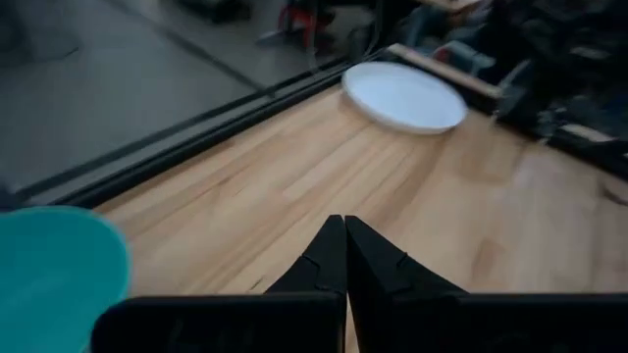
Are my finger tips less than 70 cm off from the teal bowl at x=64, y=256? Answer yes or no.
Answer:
yes
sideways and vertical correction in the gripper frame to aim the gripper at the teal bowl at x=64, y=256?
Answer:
24.9 cm to the left, then 11.4 cm down
